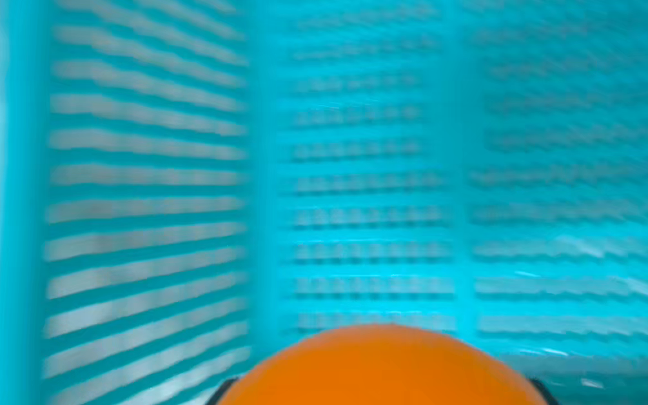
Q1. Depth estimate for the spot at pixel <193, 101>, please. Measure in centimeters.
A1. 18.6 centimeters

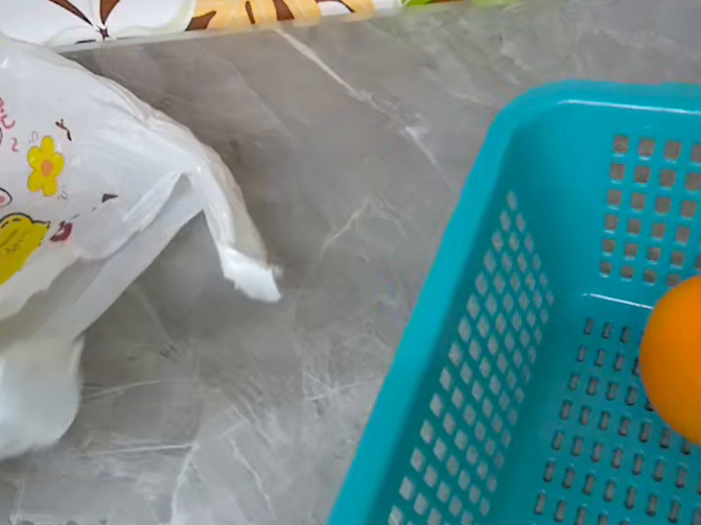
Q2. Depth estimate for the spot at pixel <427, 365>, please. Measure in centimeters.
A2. 25.4 centimeters

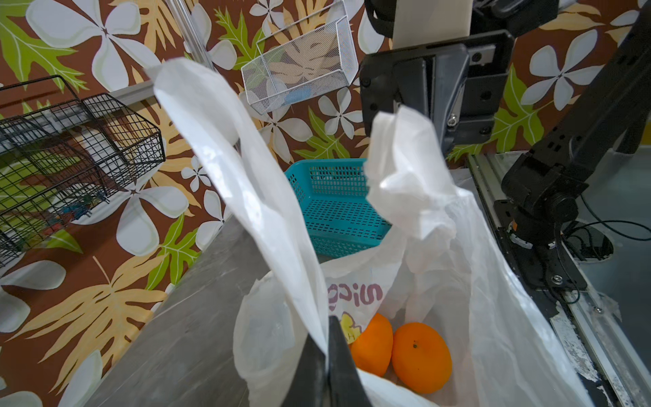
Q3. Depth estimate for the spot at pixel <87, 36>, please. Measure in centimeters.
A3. 45.1 centimeters

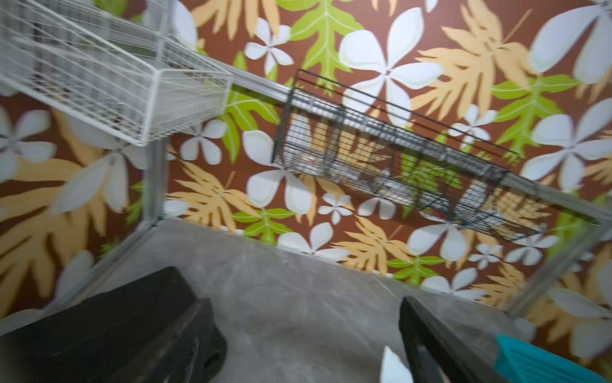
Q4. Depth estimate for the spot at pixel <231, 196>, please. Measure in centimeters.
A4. 60.6 centimeters

